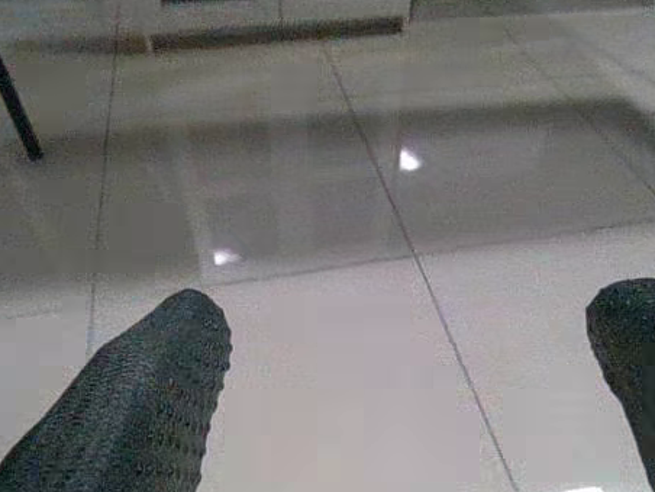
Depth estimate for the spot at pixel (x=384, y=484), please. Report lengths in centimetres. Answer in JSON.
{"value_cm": 72.1}
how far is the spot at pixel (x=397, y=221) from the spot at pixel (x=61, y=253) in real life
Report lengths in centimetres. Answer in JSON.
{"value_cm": 55.9}
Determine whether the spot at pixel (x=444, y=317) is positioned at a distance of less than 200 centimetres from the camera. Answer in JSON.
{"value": true}
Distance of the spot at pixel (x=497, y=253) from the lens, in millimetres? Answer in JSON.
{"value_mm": 982}
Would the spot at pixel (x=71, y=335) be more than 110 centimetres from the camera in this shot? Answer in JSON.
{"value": false}
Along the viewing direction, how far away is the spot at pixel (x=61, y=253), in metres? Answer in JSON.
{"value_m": 0.986}
